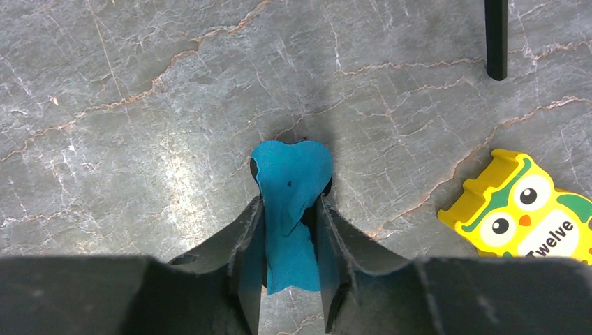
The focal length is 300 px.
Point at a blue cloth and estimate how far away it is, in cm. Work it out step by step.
Location: (294, 165)
Endpoints: (291, 144), (301, 288)
Apparent size = √((301 - 291)² + (288 - 144)²) = 144 px
True size ≈ 6.3 cm
Depth = focal length · true size / apparent size = 300 · 6.3 / 144 = 13.1 cm
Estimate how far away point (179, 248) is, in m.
0.163
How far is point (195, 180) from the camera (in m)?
0.156
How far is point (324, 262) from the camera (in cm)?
9.8
